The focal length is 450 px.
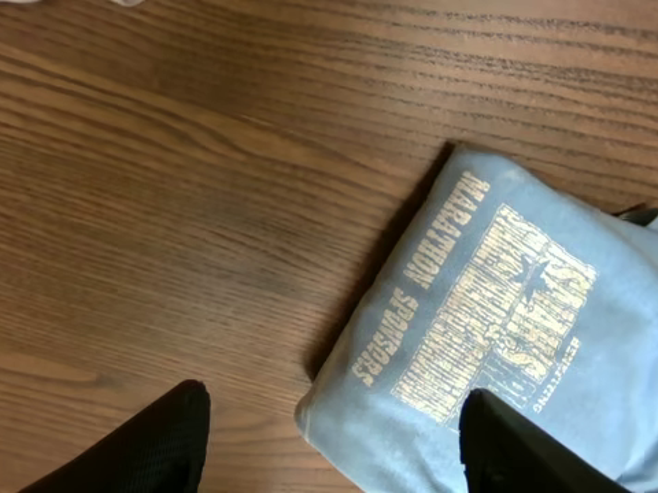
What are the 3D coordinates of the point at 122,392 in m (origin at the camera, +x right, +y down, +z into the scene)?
(-0.118, 0.084, 0.257)

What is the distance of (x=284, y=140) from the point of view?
0.195 metres

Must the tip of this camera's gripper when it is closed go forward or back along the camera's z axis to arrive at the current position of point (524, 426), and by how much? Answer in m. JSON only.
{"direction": "back", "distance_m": 0.023}

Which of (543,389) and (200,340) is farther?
(200,340)

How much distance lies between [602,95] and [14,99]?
0.249 metres

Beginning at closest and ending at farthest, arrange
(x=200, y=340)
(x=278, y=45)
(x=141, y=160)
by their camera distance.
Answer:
1. (x=278, y=45)
2. (x=141, y=160)
3. (x=200, y=340)

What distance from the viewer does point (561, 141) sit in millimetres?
190

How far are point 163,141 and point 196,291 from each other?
0.248 ft

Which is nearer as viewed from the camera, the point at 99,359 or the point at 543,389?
the point at 543,389

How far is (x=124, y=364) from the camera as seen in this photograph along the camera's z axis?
249mm

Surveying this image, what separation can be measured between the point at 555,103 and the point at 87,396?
0.945 ft

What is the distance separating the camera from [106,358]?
0.811ft

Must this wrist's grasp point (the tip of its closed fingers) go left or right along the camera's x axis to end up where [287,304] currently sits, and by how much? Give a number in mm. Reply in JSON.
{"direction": "left", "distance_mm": 23}

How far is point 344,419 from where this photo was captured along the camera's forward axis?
193mm

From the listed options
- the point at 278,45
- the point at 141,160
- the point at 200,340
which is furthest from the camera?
the point at 200,340

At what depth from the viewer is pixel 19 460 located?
28.3 cm

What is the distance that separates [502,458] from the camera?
74 millimetres

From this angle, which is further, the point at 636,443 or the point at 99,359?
the point at 99,359

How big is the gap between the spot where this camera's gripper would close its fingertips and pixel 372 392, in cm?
10.0

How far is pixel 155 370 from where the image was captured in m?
0.250

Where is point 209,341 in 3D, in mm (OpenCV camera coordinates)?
(-64, 51, 240)

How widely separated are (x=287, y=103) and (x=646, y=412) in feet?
0.667

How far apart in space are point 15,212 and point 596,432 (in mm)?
282

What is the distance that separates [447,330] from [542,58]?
117 mm

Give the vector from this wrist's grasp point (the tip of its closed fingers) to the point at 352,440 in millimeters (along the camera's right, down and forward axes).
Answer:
(9, 51, 99)

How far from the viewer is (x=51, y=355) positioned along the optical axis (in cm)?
24.8

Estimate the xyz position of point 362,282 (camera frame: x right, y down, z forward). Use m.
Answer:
(0.017, 0.018, 0.222)
